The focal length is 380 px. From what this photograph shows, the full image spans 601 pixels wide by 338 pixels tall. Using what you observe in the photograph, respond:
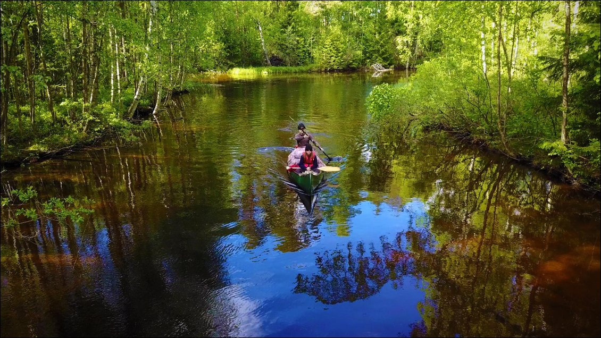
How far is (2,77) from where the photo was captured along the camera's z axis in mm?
12977

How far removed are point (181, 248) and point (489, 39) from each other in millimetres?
13710

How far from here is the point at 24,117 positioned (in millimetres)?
14102

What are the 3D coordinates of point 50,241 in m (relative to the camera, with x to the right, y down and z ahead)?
(-5.77, 1.66, 8.81)

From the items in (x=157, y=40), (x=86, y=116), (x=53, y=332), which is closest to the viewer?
(x=53, y=332)

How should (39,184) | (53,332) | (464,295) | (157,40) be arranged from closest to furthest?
(53,332)
(464,295)
(39,184)
(157,40)

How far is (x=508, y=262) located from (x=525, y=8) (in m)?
9.06

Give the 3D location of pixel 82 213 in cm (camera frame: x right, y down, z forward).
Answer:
(-590, 122, 1032)

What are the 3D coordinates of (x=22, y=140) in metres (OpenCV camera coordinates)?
(-10.12, -1.03, 13.88)

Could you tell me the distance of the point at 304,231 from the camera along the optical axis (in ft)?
31.8

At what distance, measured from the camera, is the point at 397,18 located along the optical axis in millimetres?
60469

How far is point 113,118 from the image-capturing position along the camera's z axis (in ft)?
53.5

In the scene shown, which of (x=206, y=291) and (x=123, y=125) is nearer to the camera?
(x=206, y=291)

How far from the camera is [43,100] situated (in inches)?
662

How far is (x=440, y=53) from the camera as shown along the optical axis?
75.8 ft

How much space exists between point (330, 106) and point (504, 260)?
2181 centimetres

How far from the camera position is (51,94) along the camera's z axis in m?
14.5

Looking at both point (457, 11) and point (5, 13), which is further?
point (457, 11)

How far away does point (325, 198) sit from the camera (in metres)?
11.9

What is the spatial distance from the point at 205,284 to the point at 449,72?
48.6ft

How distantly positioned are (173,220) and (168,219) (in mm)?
141

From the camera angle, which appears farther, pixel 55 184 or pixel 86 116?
pixel 86 116

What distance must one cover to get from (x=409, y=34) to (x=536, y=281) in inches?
2036
